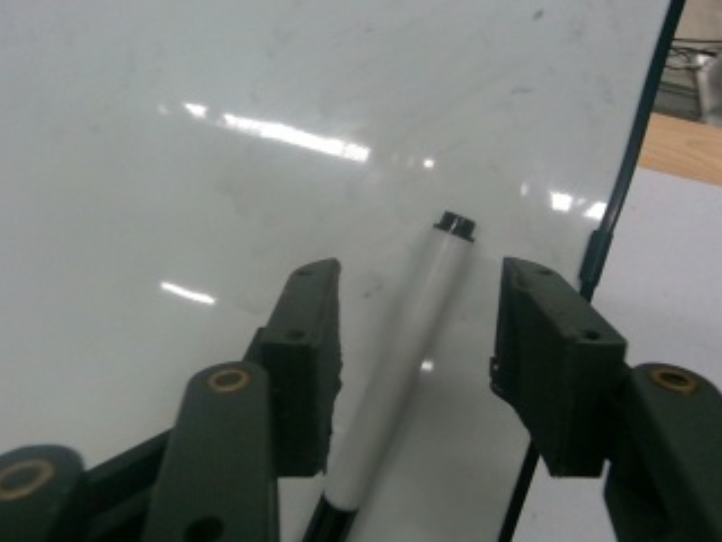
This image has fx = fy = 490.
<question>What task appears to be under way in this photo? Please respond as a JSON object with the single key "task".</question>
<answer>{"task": "picking up or putting down a marker"}</answer>
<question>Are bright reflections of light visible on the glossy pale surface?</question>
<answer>Yes, several bright reflections are visible on the surface.</answer>
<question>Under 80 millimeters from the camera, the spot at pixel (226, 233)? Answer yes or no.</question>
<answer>no</answer>
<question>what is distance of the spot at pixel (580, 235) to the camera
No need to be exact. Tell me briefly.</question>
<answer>Maybe 114 millimeters.</answer>
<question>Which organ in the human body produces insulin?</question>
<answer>The pancreas</answer>
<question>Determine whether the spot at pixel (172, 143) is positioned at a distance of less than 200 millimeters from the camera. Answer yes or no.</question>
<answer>yes</answer>
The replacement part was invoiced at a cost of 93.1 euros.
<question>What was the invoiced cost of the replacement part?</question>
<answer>93.1 euros</answer>
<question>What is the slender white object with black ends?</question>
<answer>It appears to be a marker pen.</answer>
